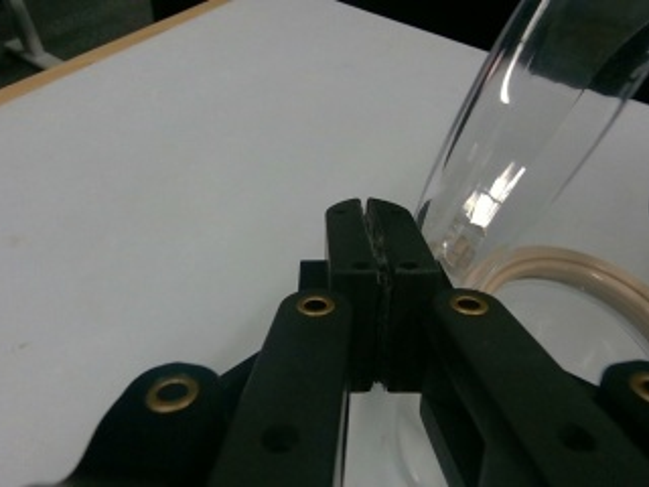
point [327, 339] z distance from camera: 0.07 meters
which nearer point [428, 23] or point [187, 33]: Point [187, 33]
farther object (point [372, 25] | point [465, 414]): Point [372, 25]
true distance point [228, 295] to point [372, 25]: 0.39 meters
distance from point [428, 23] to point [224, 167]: 0.38 meters
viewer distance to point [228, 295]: 0.24 meters
